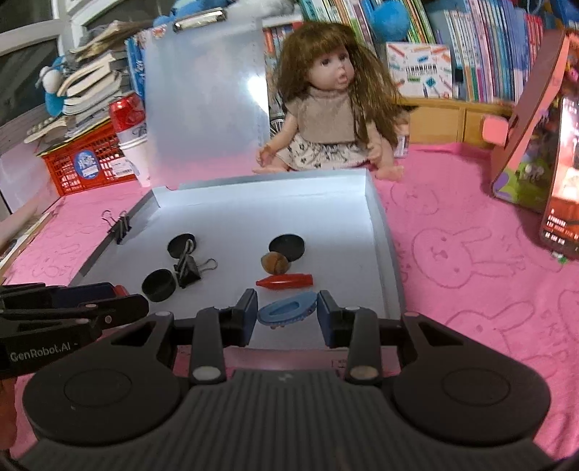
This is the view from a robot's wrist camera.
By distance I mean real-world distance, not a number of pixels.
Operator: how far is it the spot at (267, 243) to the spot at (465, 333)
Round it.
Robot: I'd say 0.20 m.
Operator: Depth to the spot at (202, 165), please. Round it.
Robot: Somewhere near 0.42 m.
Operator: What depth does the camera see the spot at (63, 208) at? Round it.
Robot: Estimated at 0.48 m.
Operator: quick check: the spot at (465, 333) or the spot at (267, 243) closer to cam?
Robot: Pretty sure it's the spot at (465, 333).
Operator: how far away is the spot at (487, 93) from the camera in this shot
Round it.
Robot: 0.34 m from the camera.
